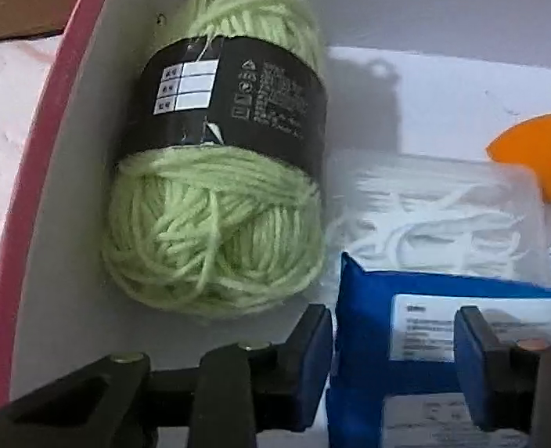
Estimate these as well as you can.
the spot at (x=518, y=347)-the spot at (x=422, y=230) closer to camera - the spot at (x=518, y=347)
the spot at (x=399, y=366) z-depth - 17.9 cm
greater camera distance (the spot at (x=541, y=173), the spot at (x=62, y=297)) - the spot at (x=541, y=173)
